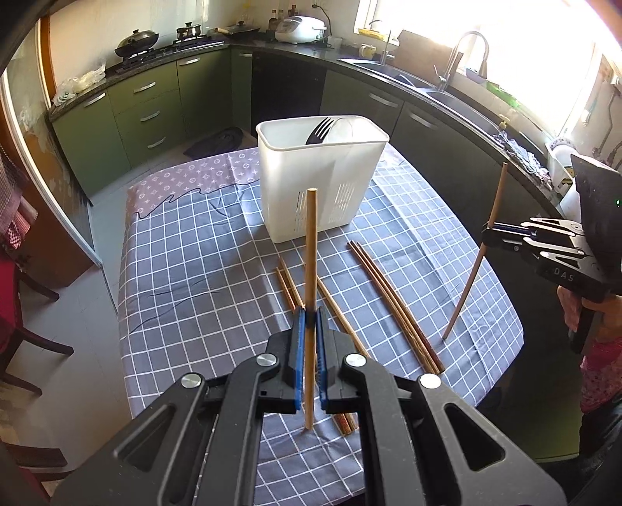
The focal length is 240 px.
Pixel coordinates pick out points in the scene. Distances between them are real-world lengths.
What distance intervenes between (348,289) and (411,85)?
104.5 centimetres

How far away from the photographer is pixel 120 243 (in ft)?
3.493

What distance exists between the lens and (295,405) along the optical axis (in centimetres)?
6.7

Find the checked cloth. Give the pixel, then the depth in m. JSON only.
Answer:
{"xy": [186, 273], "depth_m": 0.291}

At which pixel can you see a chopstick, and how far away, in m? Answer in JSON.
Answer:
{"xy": [311, 249], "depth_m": 0.122}

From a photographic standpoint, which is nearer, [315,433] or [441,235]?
[315,433]

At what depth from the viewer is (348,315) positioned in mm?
290

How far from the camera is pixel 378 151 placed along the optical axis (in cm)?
25.0

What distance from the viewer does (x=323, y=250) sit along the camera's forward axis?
0.338m

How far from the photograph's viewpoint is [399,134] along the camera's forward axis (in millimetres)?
812

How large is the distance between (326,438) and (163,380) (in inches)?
7.71

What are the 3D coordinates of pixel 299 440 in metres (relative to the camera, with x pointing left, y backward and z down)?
(0.009, -0.200, 0.199)

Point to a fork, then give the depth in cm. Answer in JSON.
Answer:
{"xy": [320, 130], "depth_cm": 25.2}

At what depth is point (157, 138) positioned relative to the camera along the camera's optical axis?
50.22 inches

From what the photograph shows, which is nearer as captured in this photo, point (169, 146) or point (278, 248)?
point (278, 248)

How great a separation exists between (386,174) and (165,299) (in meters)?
0.458

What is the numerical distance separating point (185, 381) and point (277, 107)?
1.476m

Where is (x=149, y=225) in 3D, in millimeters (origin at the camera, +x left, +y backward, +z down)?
(258, -325, -48)

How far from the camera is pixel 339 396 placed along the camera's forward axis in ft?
0.223

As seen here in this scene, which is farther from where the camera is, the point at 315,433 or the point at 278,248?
the point at 278,248
